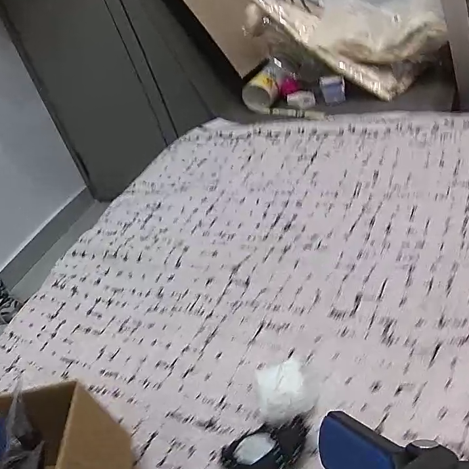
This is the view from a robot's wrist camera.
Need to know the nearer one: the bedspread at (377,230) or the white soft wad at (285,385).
the white soft wad

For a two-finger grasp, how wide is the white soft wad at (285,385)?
4.3 cm

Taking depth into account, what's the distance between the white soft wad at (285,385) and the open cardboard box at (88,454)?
14.2 cm

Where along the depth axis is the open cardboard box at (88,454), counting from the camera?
30.7 cm

